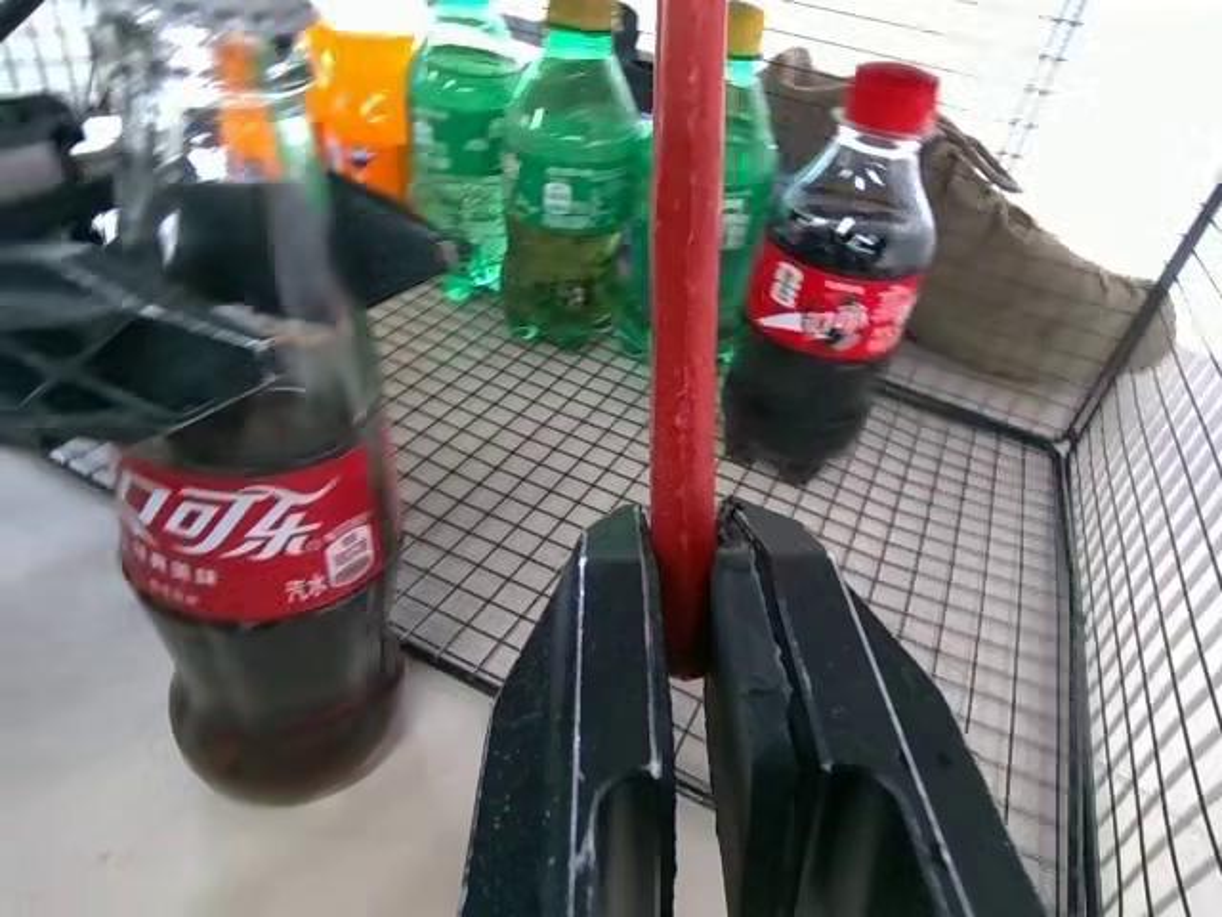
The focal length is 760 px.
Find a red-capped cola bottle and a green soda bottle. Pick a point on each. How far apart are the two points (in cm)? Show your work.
Red-capped cola bottle: at (846, 256), depth ~ 25.0 cm
Green soda bottle: at (575, 119), depth ~ 30.8 cm
Difference in the image plane ~ 11.7 cm
Depth difference = 30.8 - 25.0 = 5.8 cm
Straight-line distance = sqrt(difference in the image plane**2 + depth difference**2) = sqrt(11.7**2 + 5.8**2) = 13.1 cm
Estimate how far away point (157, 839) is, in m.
0.179
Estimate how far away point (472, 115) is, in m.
0.337
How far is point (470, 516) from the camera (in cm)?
27.4
